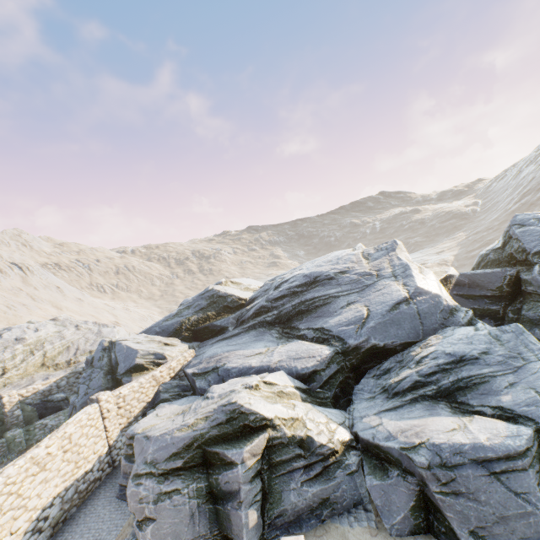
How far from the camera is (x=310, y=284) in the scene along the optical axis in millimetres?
17641

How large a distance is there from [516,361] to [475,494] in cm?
424

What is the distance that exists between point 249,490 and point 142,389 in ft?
29.8

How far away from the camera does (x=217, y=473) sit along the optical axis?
755 cm

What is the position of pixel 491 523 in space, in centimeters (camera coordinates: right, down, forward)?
(484, 555, 591)

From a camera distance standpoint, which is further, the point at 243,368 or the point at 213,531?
the point at 243,368

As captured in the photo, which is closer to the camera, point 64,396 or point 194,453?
point 194,453

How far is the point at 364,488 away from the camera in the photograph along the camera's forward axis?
8.06 meters

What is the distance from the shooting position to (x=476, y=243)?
236 ft

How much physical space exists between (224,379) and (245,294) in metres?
11.5

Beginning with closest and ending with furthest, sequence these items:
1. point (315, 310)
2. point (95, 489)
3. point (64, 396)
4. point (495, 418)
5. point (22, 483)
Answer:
1. point (495, 418)
2. point (22, 483)
3. point (95, 489)
4. point (315, 310)
5. point (64, 396)

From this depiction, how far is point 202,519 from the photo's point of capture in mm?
7312

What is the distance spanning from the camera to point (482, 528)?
5.96 meters

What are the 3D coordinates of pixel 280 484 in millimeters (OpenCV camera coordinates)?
(307, 6254, 7863)

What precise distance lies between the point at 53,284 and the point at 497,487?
308 ft

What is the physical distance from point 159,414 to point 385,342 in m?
10.1

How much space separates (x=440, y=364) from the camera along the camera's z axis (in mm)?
9281

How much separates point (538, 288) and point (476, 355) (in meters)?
5.71

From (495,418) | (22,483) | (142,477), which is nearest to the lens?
(495,418)

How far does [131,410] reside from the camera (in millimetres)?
13273

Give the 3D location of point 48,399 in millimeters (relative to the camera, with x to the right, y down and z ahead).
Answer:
(-14227, 8320, 17344)

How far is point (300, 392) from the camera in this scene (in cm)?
1047
